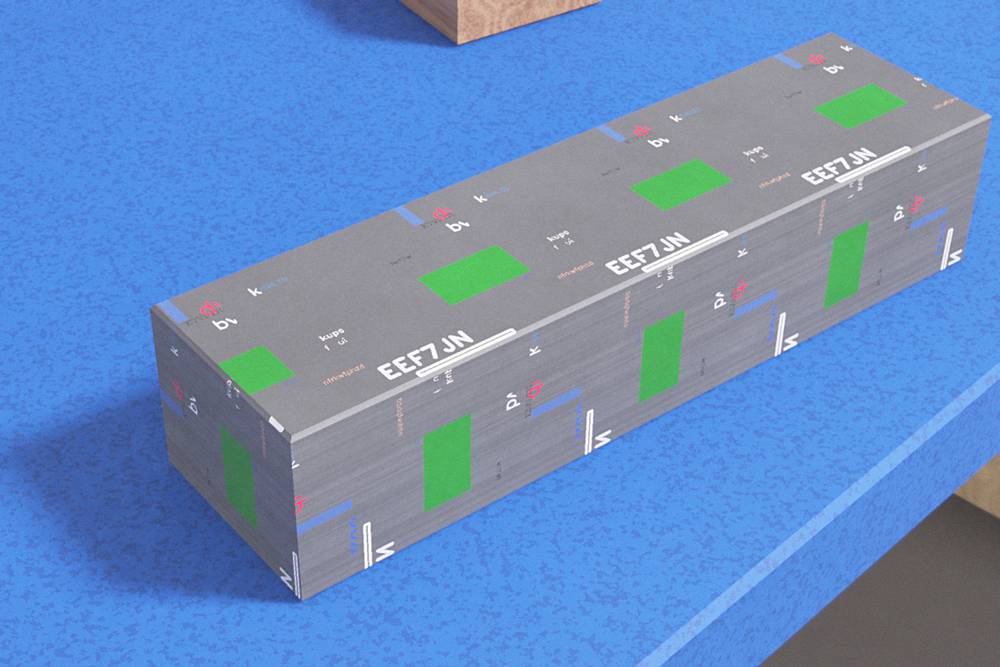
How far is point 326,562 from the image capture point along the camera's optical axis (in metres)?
0.327

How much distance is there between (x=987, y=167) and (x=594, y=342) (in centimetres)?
15.5

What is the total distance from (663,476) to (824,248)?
0.062 m

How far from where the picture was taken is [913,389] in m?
0.381

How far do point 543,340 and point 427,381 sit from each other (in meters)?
0.027

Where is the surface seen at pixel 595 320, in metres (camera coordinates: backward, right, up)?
(-0.342, 0.018, 0.002)

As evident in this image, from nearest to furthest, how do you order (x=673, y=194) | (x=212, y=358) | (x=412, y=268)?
(x=212, y=358) → (x=412, y=268) → (x=673, y=194)

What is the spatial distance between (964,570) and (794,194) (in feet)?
3.638

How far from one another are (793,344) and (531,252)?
72 millimetres

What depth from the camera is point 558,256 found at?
349 mm

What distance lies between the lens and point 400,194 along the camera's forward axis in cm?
43.8

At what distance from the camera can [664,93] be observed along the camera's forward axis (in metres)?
0.478

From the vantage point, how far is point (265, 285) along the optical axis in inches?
13.38

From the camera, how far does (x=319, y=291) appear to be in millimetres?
339

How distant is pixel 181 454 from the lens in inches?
13.81

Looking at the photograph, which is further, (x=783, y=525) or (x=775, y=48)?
(x=775, y=48)

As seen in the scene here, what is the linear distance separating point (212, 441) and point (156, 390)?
47 mm

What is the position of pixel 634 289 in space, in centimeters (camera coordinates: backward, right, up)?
(-34.5, 2.6, 0.8)

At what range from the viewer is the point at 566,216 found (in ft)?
1.181

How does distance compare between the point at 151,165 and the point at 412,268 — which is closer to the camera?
the point at 412,268

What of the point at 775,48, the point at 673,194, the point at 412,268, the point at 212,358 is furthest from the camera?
the point at 775,48

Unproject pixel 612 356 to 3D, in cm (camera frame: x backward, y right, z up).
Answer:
(-35.1, 2.2, -0.4)
